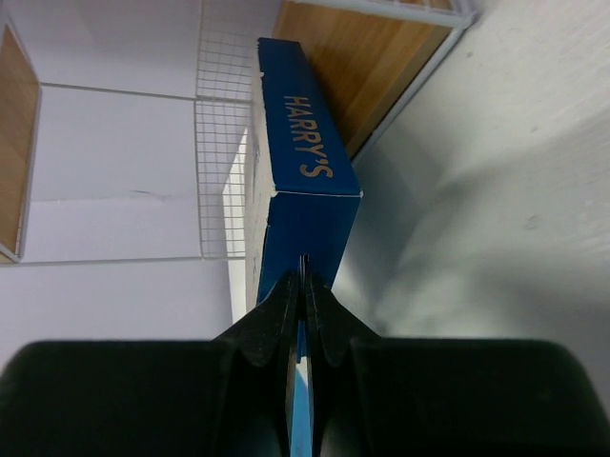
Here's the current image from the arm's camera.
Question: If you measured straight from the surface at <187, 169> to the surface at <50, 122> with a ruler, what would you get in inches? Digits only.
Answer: 9.4

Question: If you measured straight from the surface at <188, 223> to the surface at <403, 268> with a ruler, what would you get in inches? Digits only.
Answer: 27.2

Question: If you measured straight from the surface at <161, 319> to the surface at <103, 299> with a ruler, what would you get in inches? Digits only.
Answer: 4.5

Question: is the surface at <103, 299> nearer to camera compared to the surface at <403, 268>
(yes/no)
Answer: no

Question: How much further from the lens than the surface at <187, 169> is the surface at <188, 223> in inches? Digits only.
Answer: 4.4

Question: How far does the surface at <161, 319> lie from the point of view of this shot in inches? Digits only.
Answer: 29.3

